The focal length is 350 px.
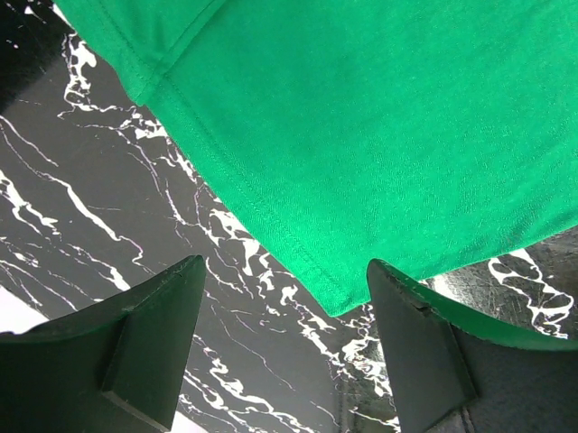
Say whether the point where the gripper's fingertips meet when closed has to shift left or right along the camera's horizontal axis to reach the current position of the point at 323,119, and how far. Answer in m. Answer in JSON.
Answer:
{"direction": "right", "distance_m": 0.019}

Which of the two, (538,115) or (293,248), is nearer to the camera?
(538,115)

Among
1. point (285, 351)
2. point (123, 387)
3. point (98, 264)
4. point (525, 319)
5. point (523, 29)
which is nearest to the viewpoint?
point (123, 387)

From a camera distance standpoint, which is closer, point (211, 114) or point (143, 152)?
point (211, 114)

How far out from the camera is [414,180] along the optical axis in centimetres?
19.5

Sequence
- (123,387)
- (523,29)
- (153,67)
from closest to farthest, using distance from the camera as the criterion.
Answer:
1. (123,387)
2. (523,29)
3. (153,67)

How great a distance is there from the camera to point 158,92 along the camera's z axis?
0.185 meters

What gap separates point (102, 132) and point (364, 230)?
0.552 feet

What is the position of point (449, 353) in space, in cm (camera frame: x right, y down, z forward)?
(3.4, 2.9, 7.5)

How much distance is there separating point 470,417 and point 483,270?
0.589 ft

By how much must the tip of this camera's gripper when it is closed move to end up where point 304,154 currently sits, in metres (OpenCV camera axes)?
(0.010, -0.055, 0.046)

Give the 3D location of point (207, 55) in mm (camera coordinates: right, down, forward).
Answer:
(-41, -81, 172)

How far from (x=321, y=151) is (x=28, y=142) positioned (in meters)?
0.183

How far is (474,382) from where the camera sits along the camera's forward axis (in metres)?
0.065

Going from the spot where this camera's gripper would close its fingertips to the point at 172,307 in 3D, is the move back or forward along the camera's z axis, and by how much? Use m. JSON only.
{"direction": "back", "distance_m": 0.042}

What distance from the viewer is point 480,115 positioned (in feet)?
0.559

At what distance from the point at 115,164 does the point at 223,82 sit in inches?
3.63

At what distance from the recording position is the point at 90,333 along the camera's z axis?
66 millimetres

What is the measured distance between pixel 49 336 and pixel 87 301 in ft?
0.928

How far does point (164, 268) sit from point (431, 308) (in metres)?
0.220

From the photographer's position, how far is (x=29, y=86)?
0.644 feet

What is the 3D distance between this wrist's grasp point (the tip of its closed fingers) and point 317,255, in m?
0.089

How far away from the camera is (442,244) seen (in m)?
0.216

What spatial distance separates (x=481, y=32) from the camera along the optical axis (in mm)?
151

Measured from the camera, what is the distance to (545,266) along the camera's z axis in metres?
0.217

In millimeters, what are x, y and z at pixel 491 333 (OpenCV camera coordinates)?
(41, 23, 71)
